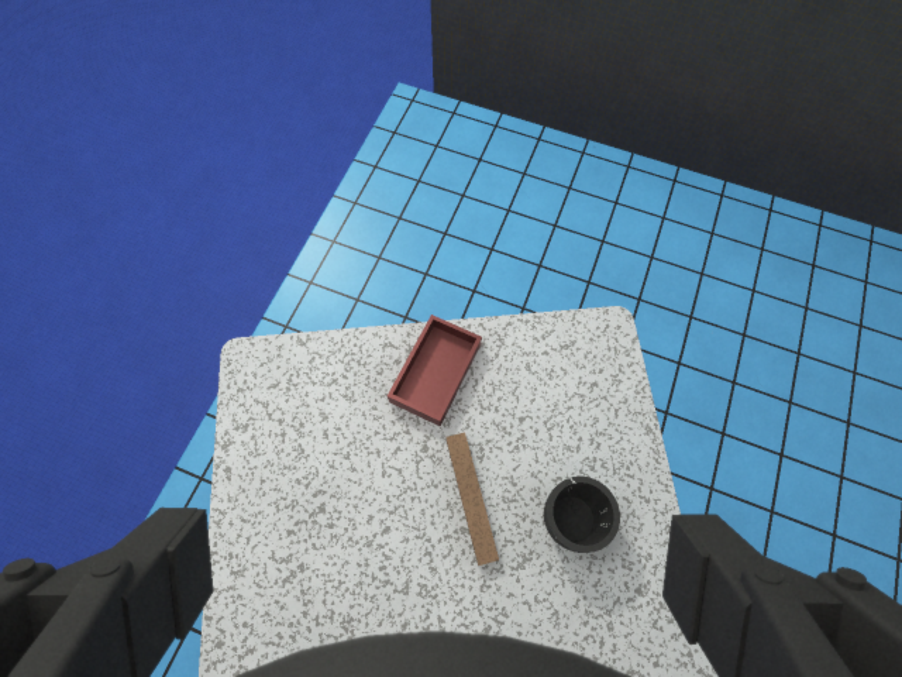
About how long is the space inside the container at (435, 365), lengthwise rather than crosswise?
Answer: 7.5 centimeters
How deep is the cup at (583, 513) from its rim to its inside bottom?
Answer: 3.9 centimeters
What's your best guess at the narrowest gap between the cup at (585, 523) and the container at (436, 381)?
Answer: 10.2 centimeters
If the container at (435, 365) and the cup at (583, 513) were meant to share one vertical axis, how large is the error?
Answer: 16.3 centimeters
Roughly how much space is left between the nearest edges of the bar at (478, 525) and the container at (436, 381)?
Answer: 1.2 centimeters
